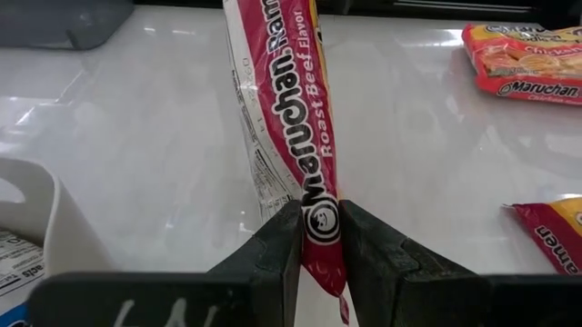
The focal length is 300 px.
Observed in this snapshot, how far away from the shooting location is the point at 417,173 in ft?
0.713

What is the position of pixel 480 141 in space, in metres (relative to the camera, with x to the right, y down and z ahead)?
(0.154, -0.020, 0.241)

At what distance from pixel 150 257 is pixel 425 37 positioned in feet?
1.207

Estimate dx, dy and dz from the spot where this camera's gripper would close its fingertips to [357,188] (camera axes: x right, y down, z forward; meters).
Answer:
(0.035, -0.003, 0.098)

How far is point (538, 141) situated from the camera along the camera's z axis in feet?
0.794

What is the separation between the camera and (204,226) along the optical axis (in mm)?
184

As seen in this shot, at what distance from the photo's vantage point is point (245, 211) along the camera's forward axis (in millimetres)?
192

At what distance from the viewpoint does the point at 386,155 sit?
22.8 centimetres

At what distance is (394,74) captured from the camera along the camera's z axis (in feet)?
0.983

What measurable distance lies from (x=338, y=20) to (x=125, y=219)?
337mm

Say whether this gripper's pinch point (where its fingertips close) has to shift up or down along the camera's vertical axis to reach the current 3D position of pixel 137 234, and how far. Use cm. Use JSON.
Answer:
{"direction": "down", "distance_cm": 2.3}

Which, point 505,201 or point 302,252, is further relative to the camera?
point 505,201

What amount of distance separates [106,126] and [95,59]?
0.113 m

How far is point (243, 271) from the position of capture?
0.059 metres

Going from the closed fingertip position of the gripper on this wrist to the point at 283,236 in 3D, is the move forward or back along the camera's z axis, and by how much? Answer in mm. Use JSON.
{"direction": "back", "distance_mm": 34}

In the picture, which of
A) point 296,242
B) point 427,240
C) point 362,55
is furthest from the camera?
point 362,55

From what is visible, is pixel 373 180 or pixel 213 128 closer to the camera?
pixel 373 180

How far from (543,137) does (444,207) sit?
12.9 centimetres

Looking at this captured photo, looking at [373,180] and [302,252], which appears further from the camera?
[373,180]

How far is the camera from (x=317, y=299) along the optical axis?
159 mm

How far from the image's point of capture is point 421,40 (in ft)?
1.141

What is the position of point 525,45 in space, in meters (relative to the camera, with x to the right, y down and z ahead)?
(0.227, -0.118, 0.285)

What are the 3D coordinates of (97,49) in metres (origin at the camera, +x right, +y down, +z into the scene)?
(-0.209, -0.125, 0.312)

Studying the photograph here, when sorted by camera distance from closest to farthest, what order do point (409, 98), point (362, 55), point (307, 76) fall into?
point (307, 76) → point (409, 98) → point (362, 55)

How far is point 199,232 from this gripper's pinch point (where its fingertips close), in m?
0.101

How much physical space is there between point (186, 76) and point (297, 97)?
21.8cm

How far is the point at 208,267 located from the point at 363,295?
0.372ft
